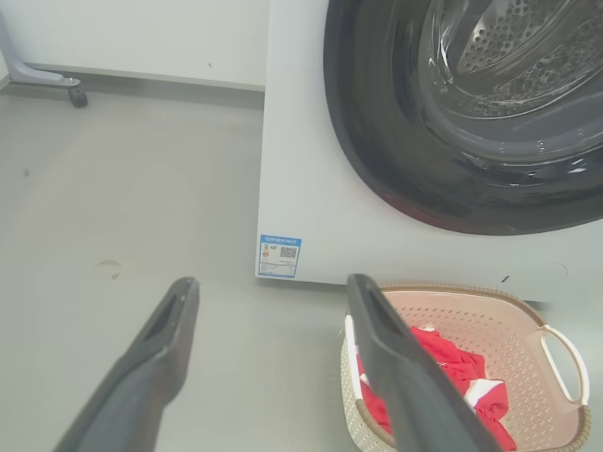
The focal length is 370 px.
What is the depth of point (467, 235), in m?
0.570
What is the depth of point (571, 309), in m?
0.733
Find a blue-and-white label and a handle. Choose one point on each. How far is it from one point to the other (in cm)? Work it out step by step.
Blue-and-white label: at (277, 247), depth ≈ 62.0 cm
Handle: at (548, 328), depth ≈ 51.0 cm
Gap in the image plane ≈ 39.3 cm
Depth gap = 62.0 − 51.0 = 11.0 cm
Distance = √(gap in the image plane² + depth gap²) = √(39.3² + 11.0²) = 40.8 cm
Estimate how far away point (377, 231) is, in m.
0.575
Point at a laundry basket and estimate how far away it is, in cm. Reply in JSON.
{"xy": [487, 321], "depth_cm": 58.3}
